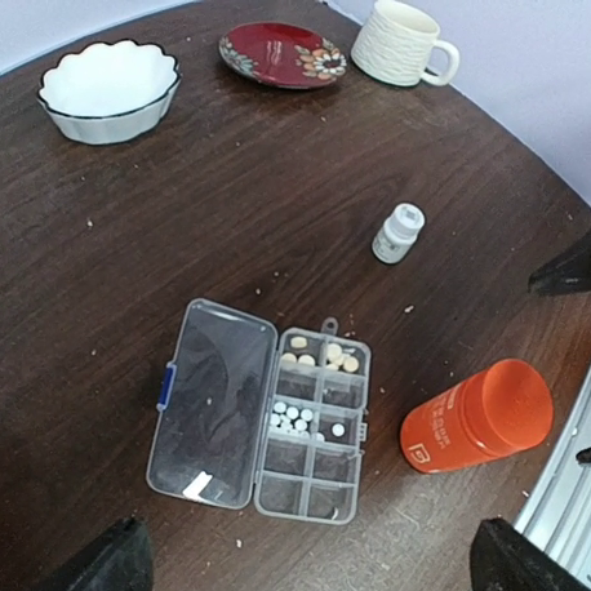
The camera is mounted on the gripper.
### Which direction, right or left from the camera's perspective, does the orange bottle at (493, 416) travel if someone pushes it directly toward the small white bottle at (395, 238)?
left

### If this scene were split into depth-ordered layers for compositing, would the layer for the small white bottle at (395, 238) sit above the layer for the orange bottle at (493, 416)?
no

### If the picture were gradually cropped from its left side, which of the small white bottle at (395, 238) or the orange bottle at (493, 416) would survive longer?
the orange bottle

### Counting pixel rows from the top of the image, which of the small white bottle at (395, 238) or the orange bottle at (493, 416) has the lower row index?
the small white bottle

